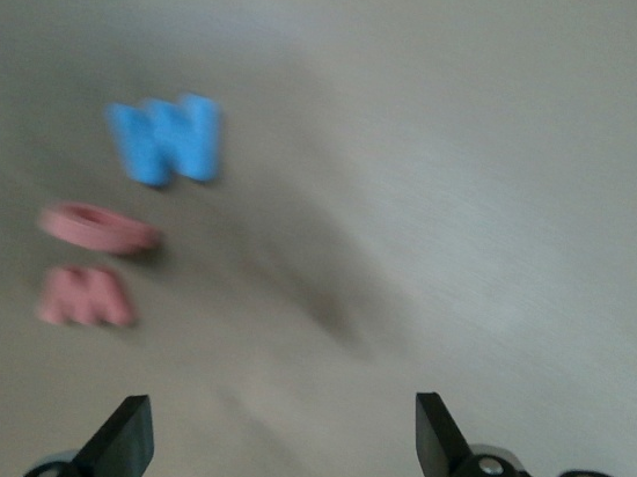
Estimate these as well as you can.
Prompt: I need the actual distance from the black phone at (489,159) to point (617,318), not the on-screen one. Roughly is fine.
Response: This image doesn't seem to have a black phone in it.

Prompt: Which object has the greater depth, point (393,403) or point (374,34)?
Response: Point (393,403)

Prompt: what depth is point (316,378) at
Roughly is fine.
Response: 20 cm

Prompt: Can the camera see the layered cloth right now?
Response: No

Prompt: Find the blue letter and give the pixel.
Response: (168,140)

